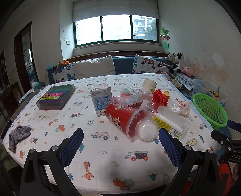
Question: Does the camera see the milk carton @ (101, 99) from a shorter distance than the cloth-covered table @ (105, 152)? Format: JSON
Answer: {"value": false}

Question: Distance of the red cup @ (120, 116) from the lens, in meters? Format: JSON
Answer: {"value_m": 0.232}

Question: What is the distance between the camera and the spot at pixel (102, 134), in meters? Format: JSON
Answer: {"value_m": 0.262}

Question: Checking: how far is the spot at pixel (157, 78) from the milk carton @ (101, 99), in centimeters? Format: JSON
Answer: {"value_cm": 49.4}

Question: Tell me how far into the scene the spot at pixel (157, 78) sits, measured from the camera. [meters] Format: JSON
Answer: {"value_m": 0.618}

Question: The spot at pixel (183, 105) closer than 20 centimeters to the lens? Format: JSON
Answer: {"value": false}

